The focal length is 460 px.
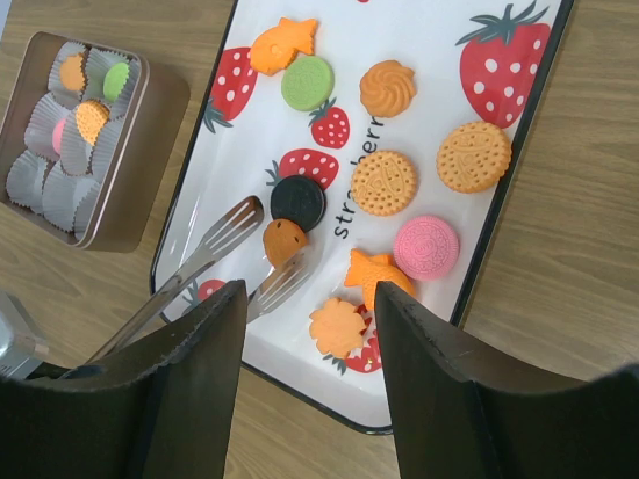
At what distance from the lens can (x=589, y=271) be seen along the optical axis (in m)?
0.28

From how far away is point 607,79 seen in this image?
0.28 meters

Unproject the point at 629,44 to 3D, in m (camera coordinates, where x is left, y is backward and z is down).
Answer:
(-0.187, -0.277, -0.118)

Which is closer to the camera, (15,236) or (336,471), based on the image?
(336,471)

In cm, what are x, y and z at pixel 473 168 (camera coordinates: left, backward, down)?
(-9.7, -29.0, -4.5)

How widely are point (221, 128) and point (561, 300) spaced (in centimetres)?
29.9

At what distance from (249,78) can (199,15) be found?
10.0cm

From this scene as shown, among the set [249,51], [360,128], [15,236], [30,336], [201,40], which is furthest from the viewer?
[15,236]

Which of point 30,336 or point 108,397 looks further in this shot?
point 30,336

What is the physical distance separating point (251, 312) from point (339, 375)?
0.09 m

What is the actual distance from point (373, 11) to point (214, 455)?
0.34 meters

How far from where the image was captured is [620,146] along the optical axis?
0.28 m

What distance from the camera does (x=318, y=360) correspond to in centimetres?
34.5

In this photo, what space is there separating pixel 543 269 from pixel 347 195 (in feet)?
0.47

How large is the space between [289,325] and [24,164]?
364 millimetres

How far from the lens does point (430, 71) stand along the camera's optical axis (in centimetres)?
32.5

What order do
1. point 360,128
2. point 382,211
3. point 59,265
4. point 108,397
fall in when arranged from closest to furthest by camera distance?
point 108,397
point 382,211
point 360,128
point 59,265

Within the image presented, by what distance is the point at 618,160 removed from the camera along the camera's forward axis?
27.5cm

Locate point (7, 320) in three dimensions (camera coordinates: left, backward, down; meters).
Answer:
(0.124, -0.175, 0.032)

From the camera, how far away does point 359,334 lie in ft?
1.04

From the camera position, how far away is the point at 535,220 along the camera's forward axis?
0.29 metres

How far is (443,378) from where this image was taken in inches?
2.92

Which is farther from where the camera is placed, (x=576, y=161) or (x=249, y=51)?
(x=249, y=51)
